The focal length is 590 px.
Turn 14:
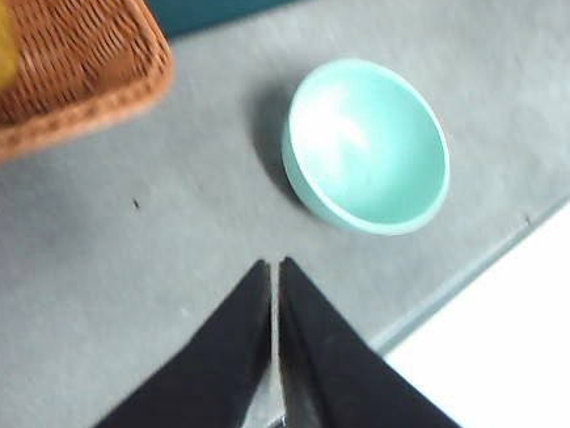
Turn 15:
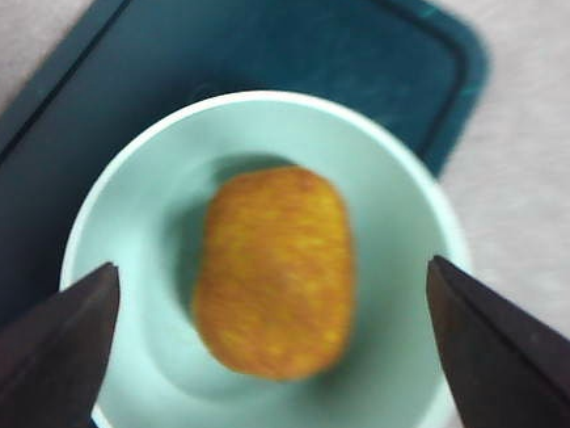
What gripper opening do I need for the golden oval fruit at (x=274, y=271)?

The golden oval fruit at (x=274, y=271): about 5.2 centimetres.

